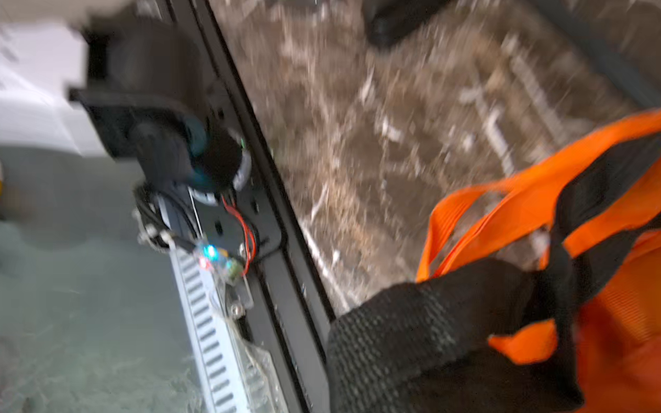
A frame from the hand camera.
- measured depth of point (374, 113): 13.3 inches
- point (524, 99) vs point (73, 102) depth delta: 3.3 inches
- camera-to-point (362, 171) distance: 12.7 inches
